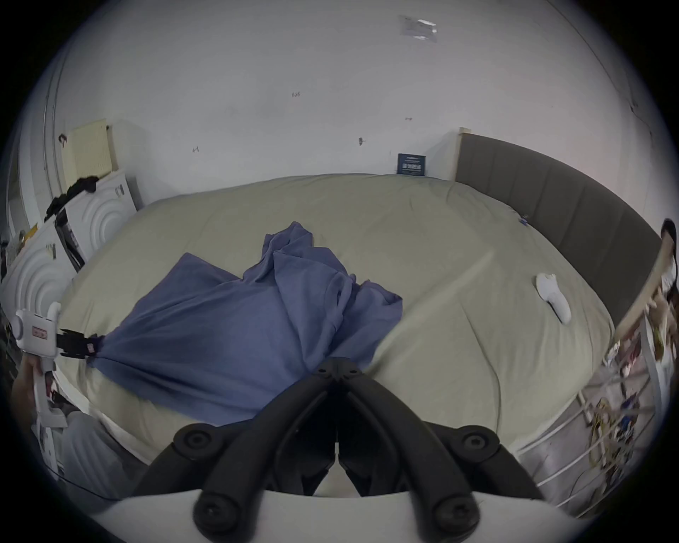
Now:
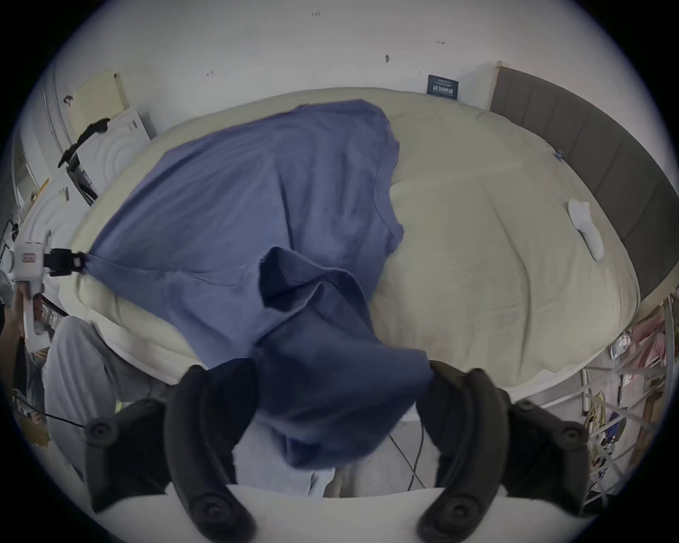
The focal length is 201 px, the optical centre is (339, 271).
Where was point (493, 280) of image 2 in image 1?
[470, 396]
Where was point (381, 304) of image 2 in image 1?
hidden
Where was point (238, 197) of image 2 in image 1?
[254, 346]
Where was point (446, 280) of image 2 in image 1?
[435, 408]
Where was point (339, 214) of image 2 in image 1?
hidden
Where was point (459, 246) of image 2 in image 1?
[444, 376]
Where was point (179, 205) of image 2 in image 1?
[190, 339]
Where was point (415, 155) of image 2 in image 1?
[401, 280]
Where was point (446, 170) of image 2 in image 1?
[429, 295]
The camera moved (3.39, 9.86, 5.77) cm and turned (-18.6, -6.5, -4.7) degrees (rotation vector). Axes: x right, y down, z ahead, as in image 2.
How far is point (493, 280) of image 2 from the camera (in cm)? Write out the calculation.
In image 1: (470, 396)
Lens distortion: too large to triangulate
Depth by eye ≈ 15.3 cm
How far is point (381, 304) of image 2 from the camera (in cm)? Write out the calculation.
In image 1: hidden, so can't triangulate
Depth by eye ≈ 14.8 cm
